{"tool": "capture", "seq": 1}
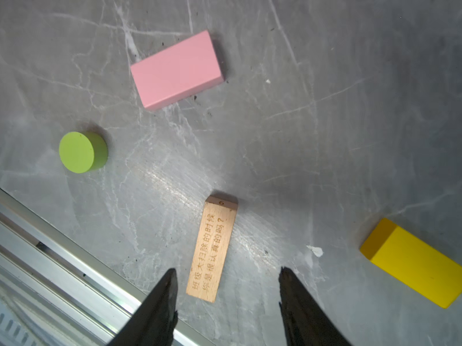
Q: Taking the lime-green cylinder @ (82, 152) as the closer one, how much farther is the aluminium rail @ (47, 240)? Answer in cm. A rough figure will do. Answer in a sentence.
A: The distance from the camera to the aluminium rail @ (47, 240) exceeds that to the lime-green cylinder @ (82, 152) by 4 cm.
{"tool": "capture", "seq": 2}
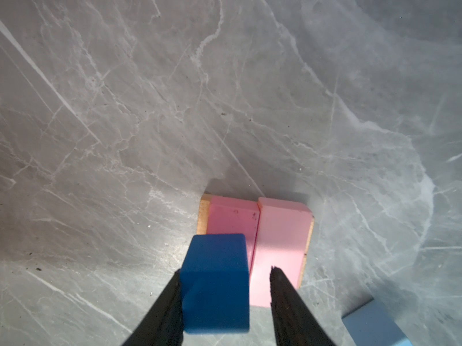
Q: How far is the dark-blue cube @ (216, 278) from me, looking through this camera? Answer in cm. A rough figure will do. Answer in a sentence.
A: The camera is separated from the dark-blue cube @ (216, 278) by 8 cm.
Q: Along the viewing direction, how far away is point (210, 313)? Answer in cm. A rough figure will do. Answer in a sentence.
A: By my estimate, point (210, 313) is 8 cm from the camera.
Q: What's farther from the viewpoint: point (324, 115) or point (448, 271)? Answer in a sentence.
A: Comparing point (324, 115) with point (448, 271), the object at greater depth is point (448, 271).
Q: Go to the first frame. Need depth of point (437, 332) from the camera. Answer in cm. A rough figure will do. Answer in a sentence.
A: Point (437, 332) has a depth from the camera of 16 cm.
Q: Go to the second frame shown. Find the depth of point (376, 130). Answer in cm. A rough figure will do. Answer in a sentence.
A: The estimated depth of point (376, 130) from the camera is 13 cm.
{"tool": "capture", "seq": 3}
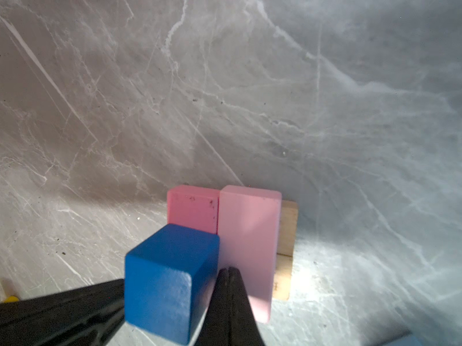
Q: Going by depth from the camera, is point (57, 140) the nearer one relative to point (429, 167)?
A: No
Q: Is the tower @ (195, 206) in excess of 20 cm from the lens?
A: No
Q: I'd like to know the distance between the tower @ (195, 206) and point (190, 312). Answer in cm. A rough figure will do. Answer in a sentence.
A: Going straight from the tower @ (195, 206) to point (190, 312) covers 4 cm.
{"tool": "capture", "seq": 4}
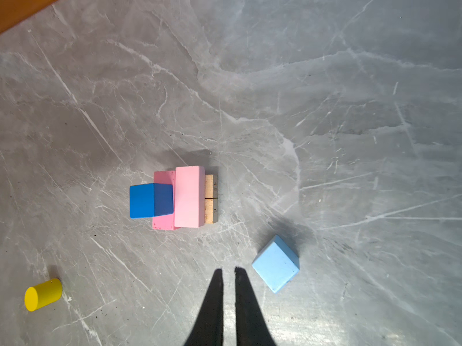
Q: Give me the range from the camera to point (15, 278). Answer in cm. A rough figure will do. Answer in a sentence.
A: The distance from the camera to point (15, 278) is 33 cm.
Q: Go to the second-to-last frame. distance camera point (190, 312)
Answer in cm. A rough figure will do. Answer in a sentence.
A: Seen from the camera, point (190, 312) lies at a depth of 7 cm.
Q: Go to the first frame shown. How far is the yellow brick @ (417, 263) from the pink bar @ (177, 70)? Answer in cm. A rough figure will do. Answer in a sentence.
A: The real-world distance between the yellow brick @ (417, 263) and the pink bar @ (177, 70) is approximately 21 cm.
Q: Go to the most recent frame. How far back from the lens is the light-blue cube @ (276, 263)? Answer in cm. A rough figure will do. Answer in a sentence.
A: The distance from the camera to the light-blue cube @ (276, 263) is 17 cm.
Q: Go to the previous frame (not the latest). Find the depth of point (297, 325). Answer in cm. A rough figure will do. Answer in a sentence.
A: The z-distance from the camera to point (297, 325) is 13 cm.
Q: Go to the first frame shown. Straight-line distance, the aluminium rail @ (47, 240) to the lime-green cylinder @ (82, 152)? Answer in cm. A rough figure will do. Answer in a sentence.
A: The distance of the aluminium rail @ (47, 240) from the lime-green cylinder @ (82, 152) is about 10 cm.
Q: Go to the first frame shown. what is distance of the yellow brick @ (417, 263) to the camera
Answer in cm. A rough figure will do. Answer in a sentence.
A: Measured from the camera, the yellow brick @ (417, 263) is 13 cm away.
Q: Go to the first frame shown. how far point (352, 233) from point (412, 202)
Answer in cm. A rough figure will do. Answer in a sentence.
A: Going straight from point (352, 233) to point (412, 202) covers 5 cm.
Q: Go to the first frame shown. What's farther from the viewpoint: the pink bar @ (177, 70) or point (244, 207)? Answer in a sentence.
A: Depth comparison of the pink bar @ (177, 70) and point (244, 207): the farther is point (244, 207).
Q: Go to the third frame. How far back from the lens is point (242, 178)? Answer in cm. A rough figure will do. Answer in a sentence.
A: The range from the camera to point (242, 178) is 12 cm.
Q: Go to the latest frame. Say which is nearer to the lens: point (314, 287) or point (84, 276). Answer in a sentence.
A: Depth-wise, of point (314, 287) and point (84, 276), the nearer is point (314, 287).
